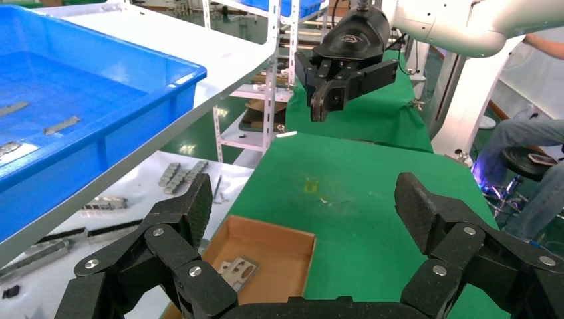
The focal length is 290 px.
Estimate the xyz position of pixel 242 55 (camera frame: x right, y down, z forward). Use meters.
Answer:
(-0.096, -0.257, 0.690)

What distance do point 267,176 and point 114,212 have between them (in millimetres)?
434

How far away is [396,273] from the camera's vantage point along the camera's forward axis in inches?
21.96

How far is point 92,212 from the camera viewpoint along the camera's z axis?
794 millimetres

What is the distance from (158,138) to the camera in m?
0.377

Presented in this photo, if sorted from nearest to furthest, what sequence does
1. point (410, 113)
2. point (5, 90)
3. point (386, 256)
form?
point (5, 90)
point (386, 256)
point (410, 113)

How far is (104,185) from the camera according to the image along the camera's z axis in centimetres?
30.8

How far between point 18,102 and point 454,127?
207.2 centimetres

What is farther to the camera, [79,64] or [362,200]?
[362,200]

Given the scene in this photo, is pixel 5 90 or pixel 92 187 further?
pixel 5 90

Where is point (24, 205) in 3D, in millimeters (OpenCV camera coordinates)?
(-209, 35, 232)

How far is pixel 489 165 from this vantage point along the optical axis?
1.984m

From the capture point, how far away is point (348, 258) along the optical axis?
0.579 metres

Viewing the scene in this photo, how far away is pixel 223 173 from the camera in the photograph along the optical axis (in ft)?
3.270

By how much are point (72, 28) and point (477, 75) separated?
1.925m

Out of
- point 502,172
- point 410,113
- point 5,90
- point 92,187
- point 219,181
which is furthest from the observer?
point 502,172

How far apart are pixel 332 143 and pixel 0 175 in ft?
2.759

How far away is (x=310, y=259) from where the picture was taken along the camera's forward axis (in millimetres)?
550

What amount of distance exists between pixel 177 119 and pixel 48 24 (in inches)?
10.57

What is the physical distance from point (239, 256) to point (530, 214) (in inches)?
71.61

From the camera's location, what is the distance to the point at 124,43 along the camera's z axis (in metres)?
0.423

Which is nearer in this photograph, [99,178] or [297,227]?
[99,178]

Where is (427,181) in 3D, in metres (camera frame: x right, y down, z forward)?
(0.407, 0.053, 0.808)
